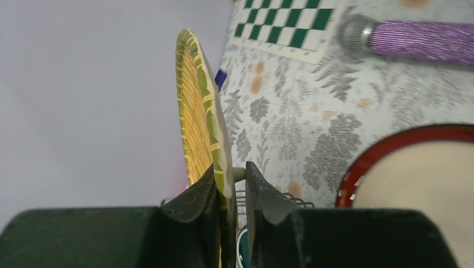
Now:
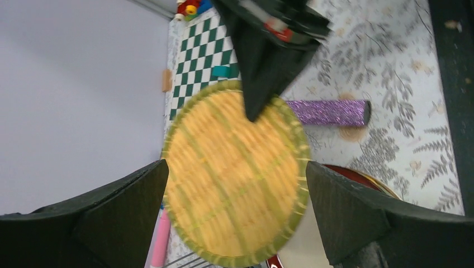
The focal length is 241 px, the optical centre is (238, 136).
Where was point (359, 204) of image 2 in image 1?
on the gripper
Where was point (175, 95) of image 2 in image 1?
[246, 6]
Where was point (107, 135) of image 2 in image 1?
[164, 39]
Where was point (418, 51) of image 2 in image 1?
out of view
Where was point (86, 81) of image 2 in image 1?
out of view
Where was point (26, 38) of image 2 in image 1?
out of view
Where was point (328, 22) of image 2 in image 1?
moved
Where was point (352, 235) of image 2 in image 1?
on the gripper
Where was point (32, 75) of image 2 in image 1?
out of view
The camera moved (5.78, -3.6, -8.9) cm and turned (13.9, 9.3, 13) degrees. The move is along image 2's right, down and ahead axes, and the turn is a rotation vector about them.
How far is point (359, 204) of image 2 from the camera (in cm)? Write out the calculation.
Match in image 1: it moves with the camera, so can't triangulate
Depth ~ 8.4 cm
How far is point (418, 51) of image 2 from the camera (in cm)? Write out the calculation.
Match in image 1: out of view, so can't triangulate
Depth ~ 30.8 cm
